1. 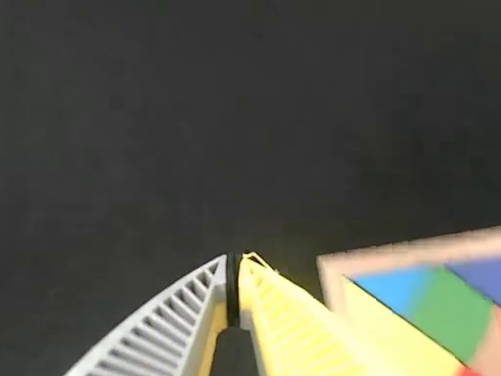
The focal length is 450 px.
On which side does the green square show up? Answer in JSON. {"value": "right"}
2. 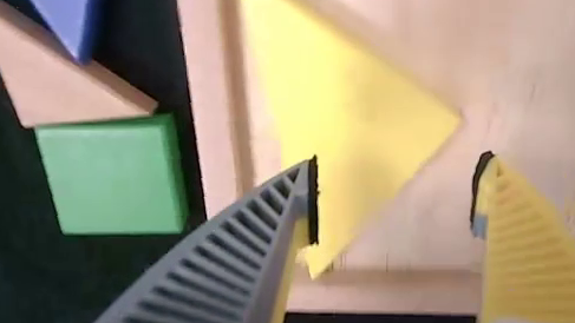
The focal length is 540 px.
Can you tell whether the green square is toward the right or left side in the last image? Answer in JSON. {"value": "left"}
